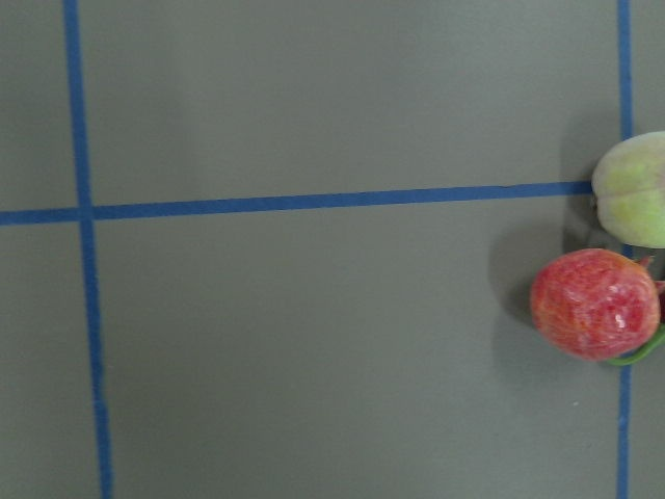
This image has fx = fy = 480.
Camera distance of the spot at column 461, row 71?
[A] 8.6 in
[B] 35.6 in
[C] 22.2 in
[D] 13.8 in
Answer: D
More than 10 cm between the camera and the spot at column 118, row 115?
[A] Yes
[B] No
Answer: A
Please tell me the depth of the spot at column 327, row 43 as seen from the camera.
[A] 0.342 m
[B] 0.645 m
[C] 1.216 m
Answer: A
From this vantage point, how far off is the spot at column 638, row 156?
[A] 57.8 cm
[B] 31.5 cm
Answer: B
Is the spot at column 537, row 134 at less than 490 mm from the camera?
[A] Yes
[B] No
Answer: A
